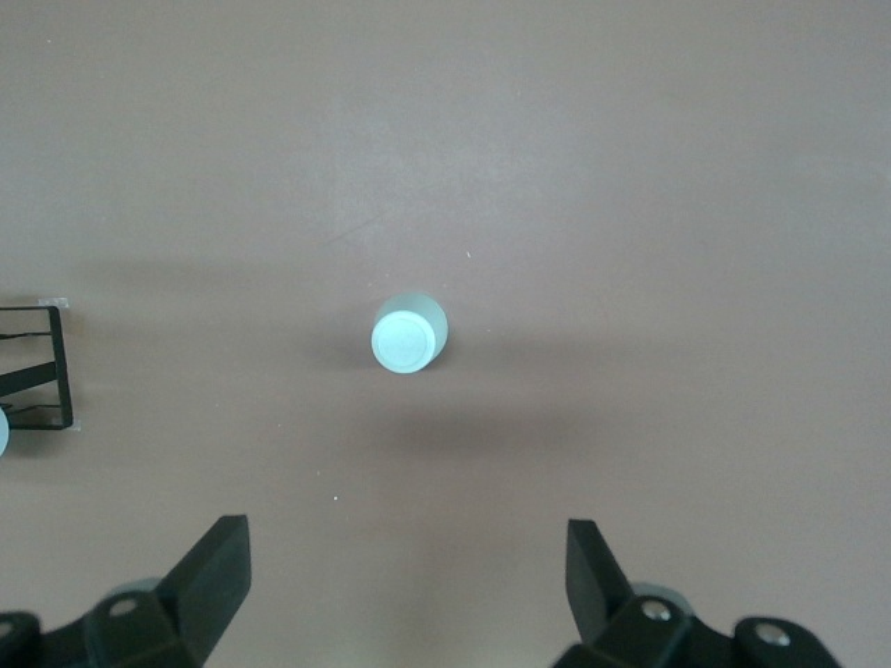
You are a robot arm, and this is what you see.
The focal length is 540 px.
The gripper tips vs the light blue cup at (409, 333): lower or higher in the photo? lower
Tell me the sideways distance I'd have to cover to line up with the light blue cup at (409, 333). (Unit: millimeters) left by 20 millimeters
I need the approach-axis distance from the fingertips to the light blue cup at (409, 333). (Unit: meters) 0.314 meters
